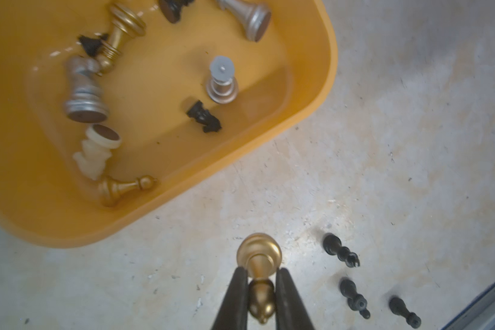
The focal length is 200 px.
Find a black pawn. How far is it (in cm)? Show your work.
Position in the image: (171, 4)
Edges: (161, 9), (190, 3)
Span in the image = √((190 − 161)² + (9 − 3)²) = 30 px
Actual span ≈ 2.7 cm
Depth = focal length × actual span ÷ span in the image = 200 × 2.7 ÷ 30 = 18.0 cm
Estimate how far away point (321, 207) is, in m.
0.214
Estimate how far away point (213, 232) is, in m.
0.196
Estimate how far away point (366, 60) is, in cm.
22.2
